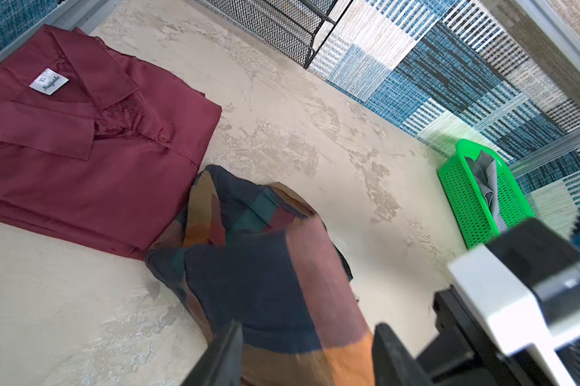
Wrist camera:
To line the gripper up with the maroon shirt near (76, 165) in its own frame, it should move 264 mm left and 45 mm down.
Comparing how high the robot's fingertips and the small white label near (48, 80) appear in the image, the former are lower.
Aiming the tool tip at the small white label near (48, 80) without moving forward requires 314 mm left and 35 mm up.
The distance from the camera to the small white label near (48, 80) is 346 mm.
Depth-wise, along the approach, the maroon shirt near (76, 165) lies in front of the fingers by 241 mm.
